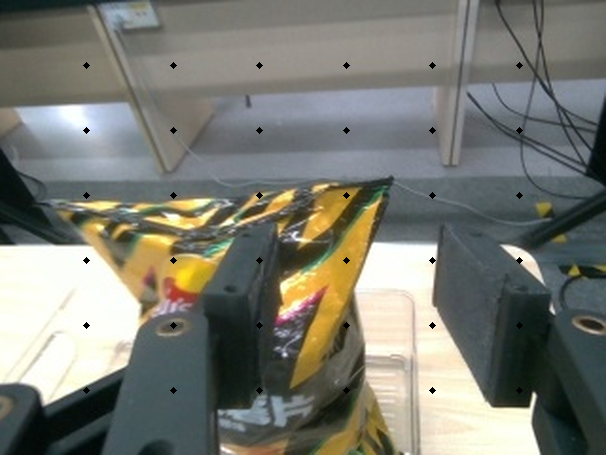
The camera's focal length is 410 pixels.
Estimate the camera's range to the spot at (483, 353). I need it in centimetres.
7.8 centimetres.
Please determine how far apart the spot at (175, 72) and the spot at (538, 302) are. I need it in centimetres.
161.5 centimetres.
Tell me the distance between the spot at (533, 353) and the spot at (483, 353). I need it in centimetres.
0.9 centimetres.
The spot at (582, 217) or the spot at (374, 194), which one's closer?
The spot at (374, 194).
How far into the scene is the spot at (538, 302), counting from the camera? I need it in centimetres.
6.8 centimetres.
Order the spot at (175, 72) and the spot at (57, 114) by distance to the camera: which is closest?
The spot at (175, 72).
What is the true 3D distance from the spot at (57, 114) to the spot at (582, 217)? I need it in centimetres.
261.4 centimetres.
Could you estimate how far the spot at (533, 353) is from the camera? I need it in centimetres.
7.1 centimetres.
